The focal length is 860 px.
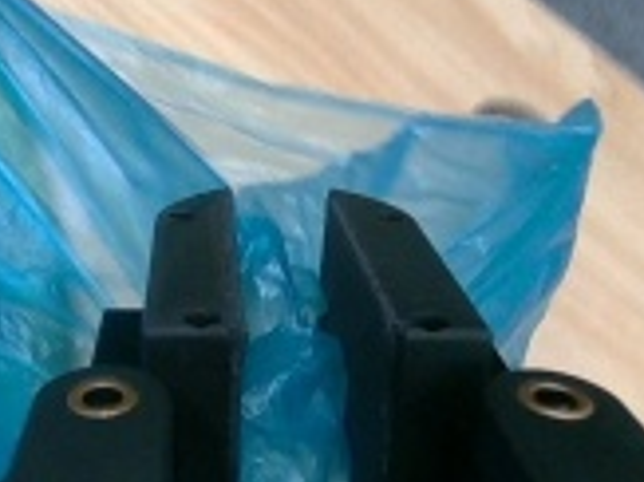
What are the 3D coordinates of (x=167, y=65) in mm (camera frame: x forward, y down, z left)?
(349, -73, 64)

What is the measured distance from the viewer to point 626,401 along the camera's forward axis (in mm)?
369

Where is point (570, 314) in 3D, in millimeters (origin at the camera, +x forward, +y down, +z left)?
(378, 30, -102)

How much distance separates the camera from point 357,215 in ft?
0.365

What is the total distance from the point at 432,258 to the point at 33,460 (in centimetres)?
4.9

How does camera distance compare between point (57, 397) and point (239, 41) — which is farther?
point (239, 41)

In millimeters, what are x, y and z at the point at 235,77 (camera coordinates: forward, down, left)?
(360, -69, 37)

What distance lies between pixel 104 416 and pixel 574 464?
3.6cm

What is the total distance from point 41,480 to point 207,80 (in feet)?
0.998

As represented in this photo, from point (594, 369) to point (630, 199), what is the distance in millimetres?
90

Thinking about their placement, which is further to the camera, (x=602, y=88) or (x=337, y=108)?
(x=602, y=88)

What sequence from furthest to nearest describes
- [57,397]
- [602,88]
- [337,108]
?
[602,88], [337,108], [57,397]

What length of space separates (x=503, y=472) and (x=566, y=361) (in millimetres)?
311

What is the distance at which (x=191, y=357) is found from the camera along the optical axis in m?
0.076

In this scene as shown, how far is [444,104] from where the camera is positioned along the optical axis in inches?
15.80

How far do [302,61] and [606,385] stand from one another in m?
0.186

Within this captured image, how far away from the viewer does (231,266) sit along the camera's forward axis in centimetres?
9.1

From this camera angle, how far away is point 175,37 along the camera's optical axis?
0.366 metres

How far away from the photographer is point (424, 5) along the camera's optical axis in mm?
423

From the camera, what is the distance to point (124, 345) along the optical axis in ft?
0.290

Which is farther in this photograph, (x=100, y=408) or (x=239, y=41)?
(x=239, y=41)

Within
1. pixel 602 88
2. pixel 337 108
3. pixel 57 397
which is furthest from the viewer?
pixel 602 88

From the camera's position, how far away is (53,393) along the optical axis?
0.229 feet
